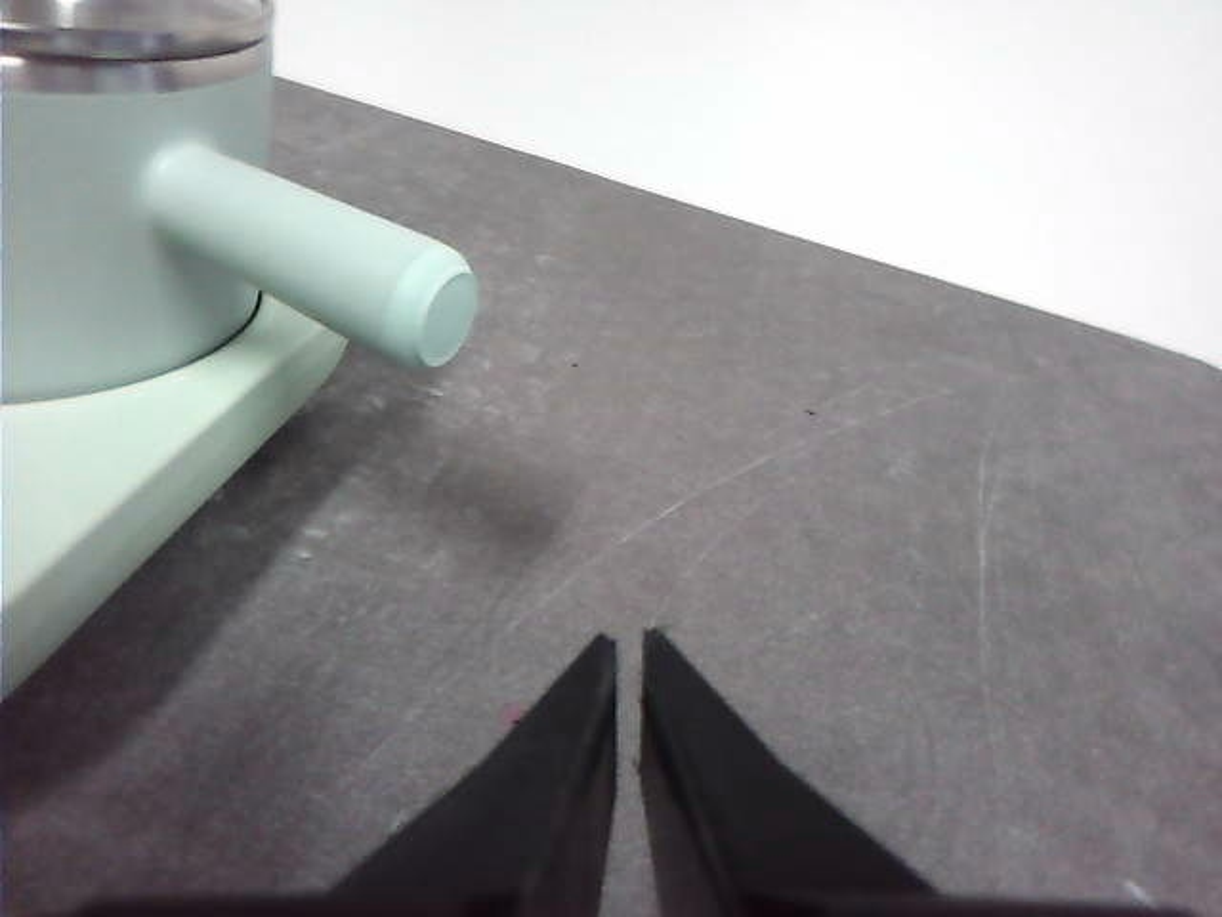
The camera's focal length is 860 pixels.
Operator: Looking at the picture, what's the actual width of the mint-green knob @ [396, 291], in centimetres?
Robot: Probably around 2.7 cm.
